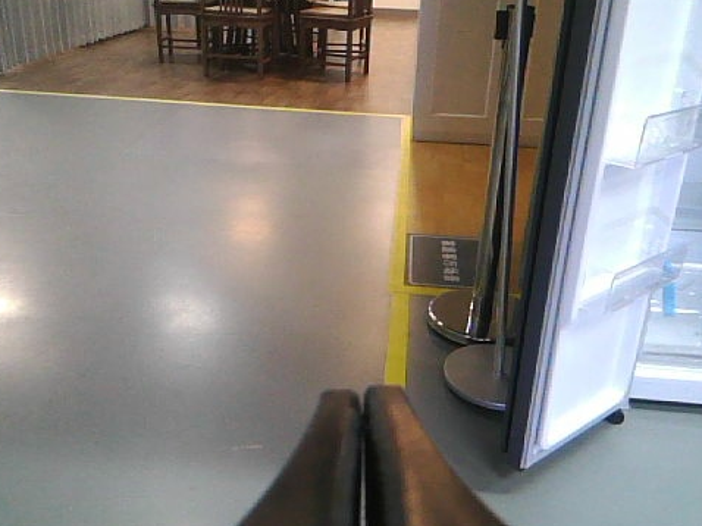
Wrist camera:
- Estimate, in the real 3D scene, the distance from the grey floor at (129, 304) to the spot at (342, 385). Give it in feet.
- 2.4 feet
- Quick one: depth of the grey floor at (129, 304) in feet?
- 6.9 feet
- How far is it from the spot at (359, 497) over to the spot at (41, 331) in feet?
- 6.7 feet
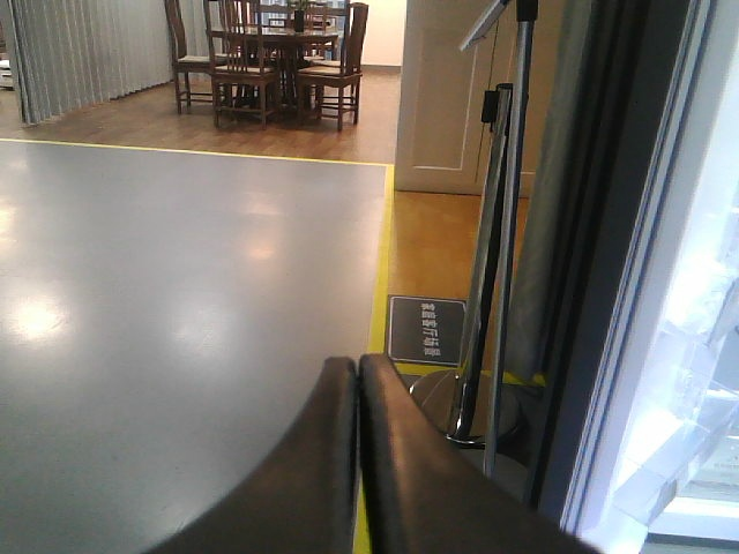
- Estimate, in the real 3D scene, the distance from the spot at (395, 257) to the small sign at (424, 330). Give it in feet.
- 2.0 feet
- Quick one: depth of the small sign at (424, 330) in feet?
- 6.4 feet
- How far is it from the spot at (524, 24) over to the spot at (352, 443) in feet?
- 3.0 feet
